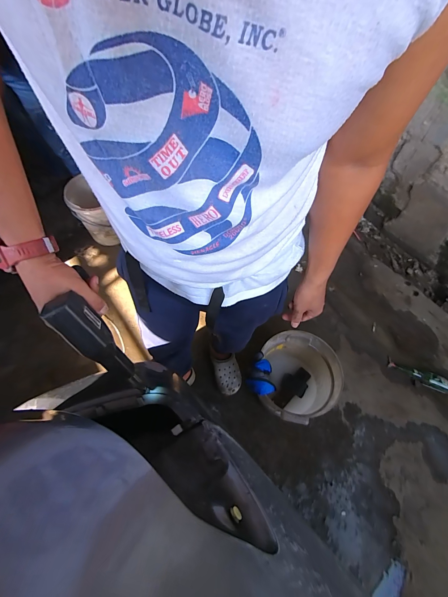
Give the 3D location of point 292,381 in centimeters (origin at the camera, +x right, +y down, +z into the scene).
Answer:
(30.3, 36.9, 117.2)

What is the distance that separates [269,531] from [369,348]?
4.054 feet

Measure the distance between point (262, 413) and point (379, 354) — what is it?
0.640 meters

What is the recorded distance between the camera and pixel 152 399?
478 millimetres

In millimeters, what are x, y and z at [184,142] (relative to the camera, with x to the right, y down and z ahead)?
(-33, -130, 221)

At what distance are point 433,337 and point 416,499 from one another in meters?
0.731

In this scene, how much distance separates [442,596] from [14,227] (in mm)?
1584

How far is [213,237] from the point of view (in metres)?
0.316

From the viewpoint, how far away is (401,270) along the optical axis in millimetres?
1603

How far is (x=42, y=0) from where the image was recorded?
0.149 metres

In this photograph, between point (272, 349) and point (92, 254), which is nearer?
point (272, 349)

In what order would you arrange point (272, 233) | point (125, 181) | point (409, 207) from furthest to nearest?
point (409, 207) > point (272, 233) > point (125, 181)

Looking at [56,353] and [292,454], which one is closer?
[292,454]

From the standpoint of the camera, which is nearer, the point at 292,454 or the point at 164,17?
the point at 164,17

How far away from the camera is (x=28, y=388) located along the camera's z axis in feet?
4.104

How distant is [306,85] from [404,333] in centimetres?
148.8

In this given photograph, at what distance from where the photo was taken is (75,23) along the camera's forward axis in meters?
0.158

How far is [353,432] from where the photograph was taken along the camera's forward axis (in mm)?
1140

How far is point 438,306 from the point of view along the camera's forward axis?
1420mm

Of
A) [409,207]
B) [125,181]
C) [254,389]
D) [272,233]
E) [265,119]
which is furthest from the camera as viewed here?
[409,207]

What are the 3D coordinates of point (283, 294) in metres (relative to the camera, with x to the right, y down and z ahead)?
(0.128, -0.009, 0.568)

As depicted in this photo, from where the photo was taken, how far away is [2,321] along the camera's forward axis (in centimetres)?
144.1

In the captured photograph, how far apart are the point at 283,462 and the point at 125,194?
1.187 metres
